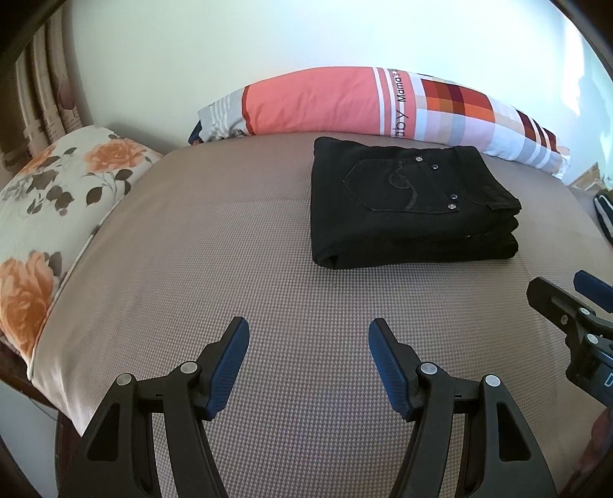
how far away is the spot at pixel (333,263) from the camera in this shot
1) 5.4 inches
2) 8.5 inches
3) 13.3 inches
2) 8.5 inches
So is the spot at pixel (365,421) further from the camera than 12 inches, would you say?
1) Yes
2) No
2) No
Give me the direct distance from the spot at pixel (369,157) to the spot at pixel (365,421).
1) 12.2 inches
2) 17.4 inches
1) 12.2 inches
